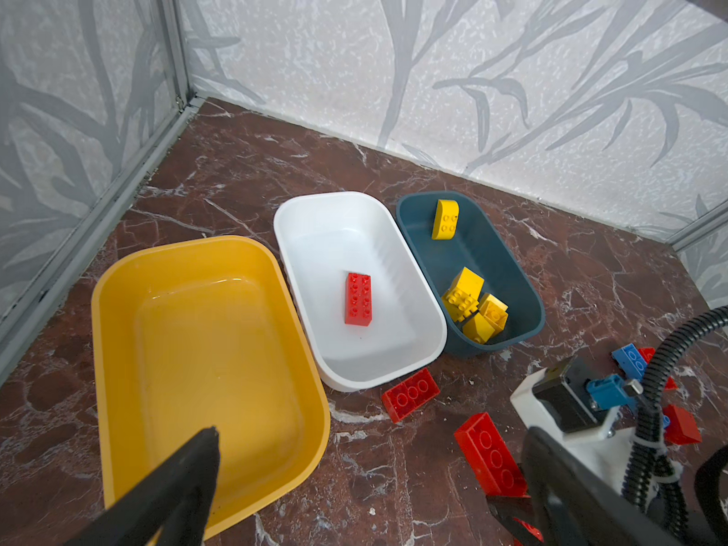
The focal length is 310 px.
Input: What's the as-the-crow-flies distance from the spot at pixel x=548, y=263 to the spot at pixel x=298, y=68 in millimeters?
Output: 579
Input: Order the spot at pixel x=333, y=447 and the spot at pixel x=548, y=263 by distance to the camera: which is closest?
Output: spot at pixel x=333, y=447
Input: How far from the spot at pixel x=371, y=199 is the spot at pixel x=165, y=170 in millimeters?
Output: 303
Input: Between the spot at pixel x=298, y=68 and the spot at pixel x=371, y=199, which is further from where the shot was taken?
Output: spot at pixel x=298, y=68
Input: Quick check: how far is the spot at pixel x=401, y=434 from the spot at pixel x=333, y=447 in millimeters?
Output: 79
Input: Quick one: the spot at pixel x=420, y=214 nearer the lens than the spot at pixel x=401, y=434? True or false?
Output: False
